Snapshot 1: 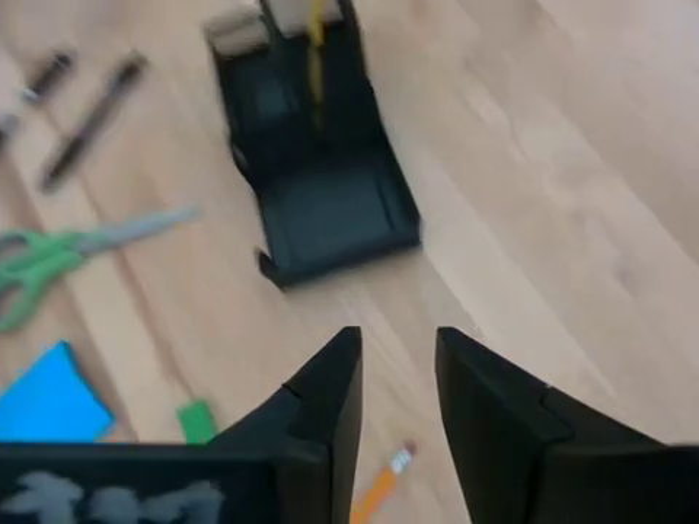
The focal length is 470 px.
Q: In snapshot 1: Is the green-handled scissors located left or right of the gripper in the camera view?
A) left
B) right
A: A
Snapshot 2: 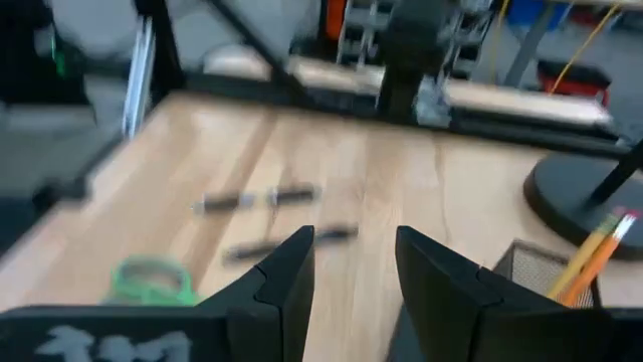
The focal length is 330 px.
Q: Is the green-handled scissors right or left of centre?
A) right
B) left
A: B
